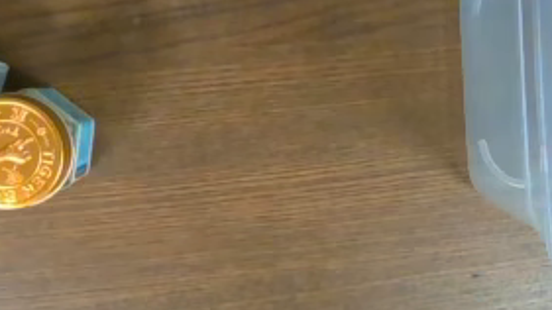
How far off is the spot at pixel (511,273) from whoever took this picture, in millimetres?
Roughly 288mm.

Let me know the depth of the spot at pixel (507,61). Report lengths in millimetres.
Roughly 276mm.

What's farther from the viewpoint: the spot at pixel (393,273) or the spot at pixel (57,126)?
The spot at pixel (393,273).

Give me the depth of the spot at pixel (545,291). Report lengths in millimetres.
Roughly 290mm.

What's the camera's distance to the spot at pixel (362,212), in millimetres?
Roughly 280mm.

